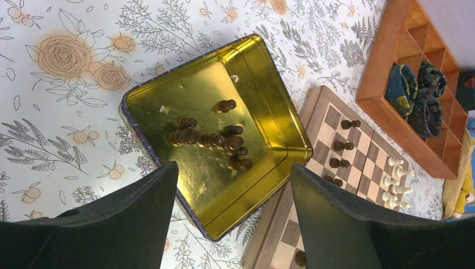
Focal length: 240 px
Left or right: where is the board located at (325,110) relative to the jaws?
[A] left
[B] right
B
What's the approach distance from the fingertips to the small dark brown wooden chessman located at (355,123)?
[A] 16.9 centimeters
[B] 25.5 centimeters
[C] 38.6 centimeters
A
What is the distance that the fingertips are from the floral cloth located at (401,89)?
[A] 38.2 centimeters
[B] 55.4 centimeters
A
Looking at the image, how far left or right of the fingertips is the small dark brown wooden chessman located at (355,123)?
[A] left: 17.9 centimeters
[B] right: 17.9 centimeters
B
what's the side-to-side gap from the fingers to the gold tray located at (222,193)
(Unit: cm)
Left: 1.8 centimeters
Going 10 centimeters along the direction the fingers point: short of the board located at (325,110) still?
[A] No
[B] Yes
B
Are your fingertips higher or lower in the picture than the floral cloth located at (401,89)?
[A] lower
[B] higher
A
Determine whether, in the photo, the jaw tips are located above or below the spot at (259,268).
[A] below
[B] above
B
